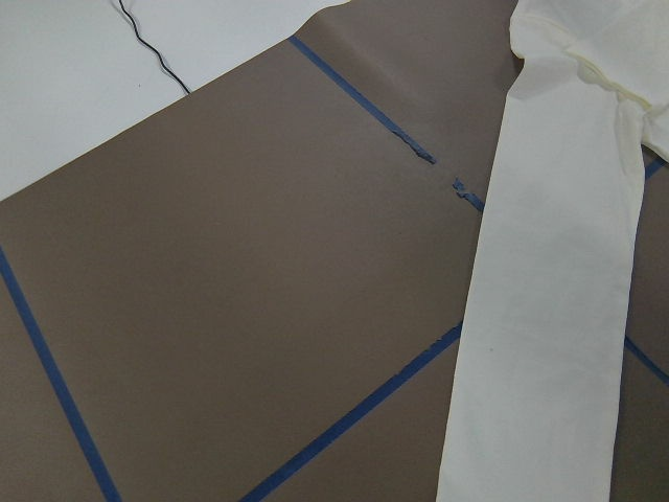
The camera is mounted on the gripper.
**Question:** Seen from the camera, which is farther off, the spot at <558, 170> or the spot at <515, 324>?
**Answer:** The spot at <558, 170>

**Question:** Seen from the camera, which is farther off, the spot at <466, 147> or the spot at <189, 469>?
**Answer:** The spot at <466, 147>

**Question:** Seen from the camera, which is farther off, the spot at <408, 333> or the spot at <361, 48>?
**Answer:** The spot at <361, 48>

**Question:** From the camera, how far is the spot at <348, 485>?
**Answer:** Approx. 0.372 metres

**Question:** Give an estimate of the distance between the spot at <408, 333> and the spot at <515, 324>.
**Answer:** Approx. 0.093 metres

